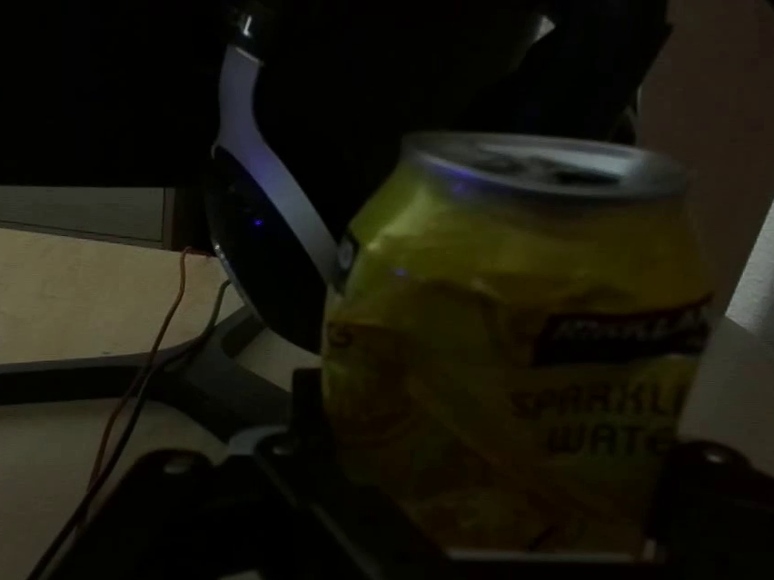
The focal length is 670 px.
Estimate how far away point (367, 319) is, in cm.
12.7
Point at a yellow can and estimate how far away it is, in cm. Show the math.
Location: (511, 309)
Edges: (325, 332), (700, 360)
Size in the image = sqrt((700 - 325)^2 + (360 - 332)^2) = 376 px
True size: about 7.0 cm
Distance = focal length * true size / size in the image = 670 * 7.0 / 376 = 12.5 cm
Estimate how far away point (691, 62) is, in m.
0.579
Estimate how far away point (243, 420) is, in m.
0.373
